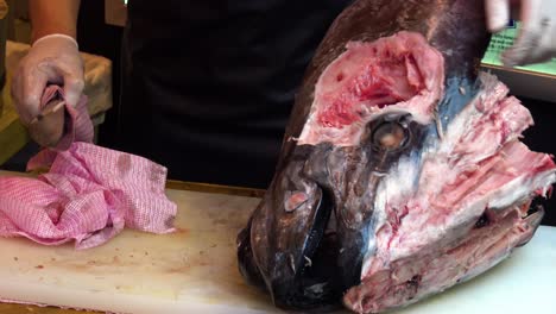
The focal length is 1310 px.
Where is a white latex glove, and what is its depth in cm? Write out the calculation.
Position in the image: (46, 71)
Endpoints: (17, 111), (75, 41)
Size in pixels = sqrt((75 - 17)^2 + (111 - 41)^2) = 91 px
True size: about 11.5 cm
Distance from the camera = focal length * true size / size in pixels = 1310 * 11.5 / 91 = 165.5 cm
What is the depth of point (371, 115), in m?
1.376
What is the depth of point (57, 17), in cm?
178.6
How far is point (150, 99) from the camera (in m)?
1.842
